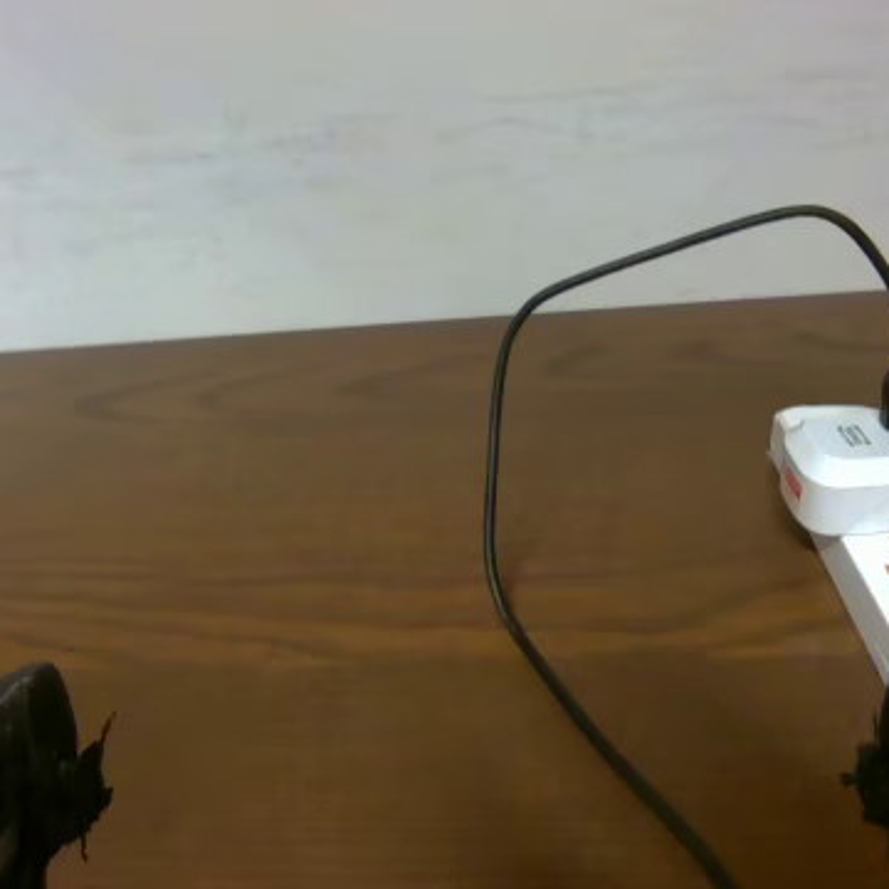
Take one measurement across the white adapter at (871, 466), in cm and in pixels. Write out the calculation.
Real size ≈ 5.2 cm
Opposite edges: (871, 408), (871, 532)
Size in the image = 532 - 408 = 124 px
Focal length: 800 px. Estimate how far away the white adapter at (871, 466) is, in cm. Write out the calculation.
Depth = focal length · real size / size in the image = 800 · 5.2 / 124 = 33.5 cm
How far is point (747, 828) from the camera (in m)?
0.25
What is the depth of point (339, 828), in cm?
26.3
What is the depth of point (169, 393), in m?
0.56
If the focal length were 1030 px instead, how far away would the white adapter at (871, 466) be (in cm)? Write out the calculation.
Depth = focal length · real size / size in the image = 1030 · 5.2 / 124 = 43.2 cm
